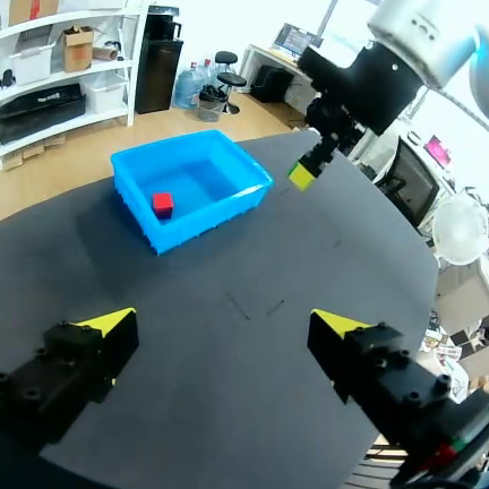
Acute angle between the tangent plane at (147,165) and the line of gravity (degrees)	4
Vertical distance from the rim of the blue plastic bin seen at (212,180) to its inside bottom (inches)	2.7
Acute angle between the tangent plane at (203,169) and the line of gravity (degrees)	87
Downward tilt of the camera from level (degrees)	51
